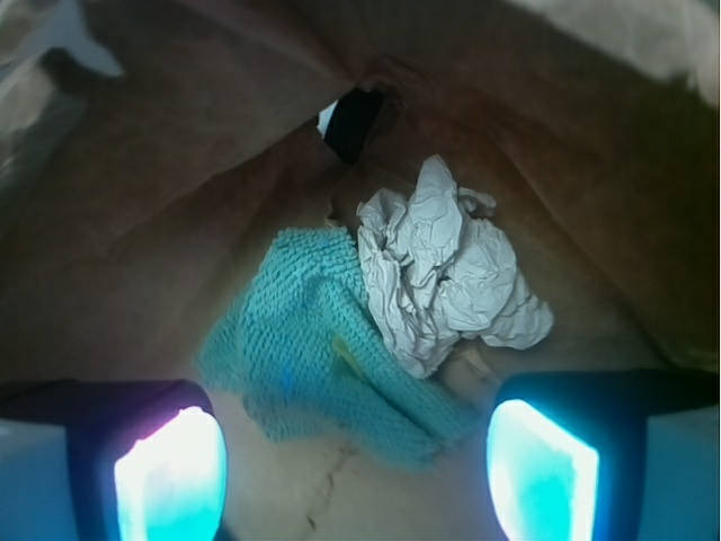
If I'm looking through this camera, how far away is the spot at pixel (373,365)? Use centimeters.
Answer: Somewhere near 11.7 cm.
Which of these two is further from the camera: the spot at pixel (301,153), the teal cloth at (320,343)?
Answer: The spot at pixel (301,153), by depth.
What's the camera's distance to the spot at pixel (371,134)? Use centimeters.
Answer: About 14.1 cm.
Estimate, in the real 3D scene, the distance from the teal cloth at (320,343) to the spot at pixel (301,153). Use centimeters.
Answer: It comes to 7.3 cm.
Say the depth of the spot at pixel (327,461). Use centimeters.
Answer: 13.2 cm or so.
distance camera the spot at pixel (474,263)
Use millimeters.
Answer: Estimated at 105 mm.
